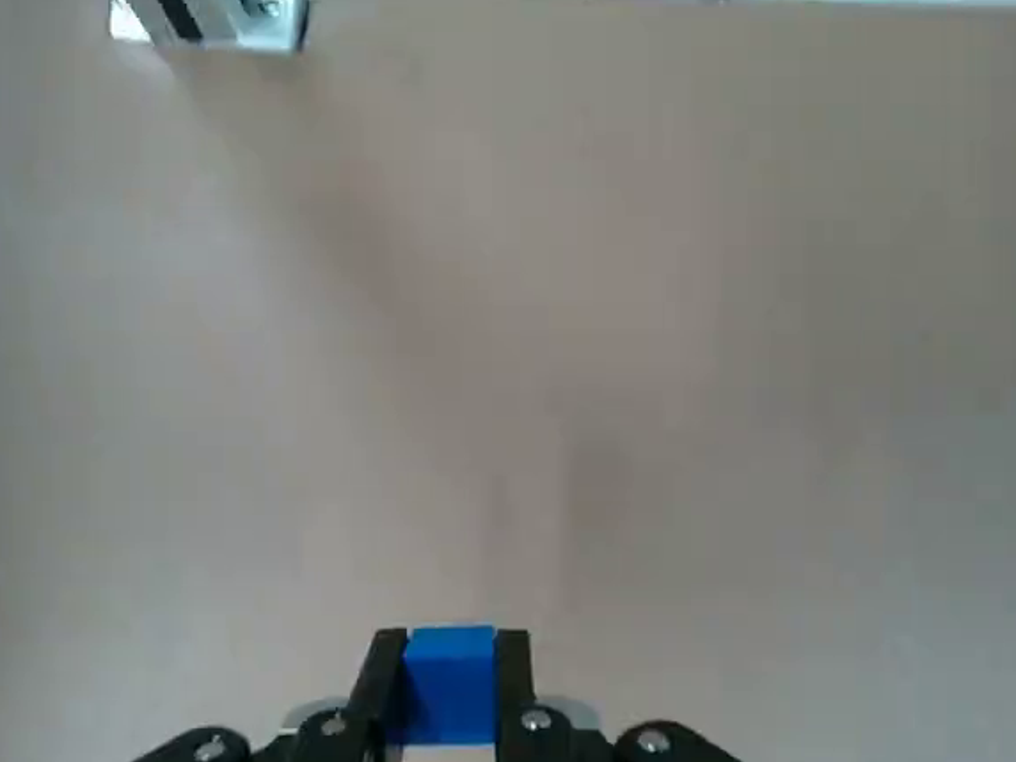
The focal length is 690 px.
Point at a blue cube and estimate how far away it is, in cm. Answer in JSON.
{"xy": [450, 682], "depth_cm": 13.2}
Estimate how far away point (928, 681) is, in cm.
24.3
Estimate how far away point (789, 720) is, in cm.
24.1
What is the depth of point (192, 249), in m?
0.268
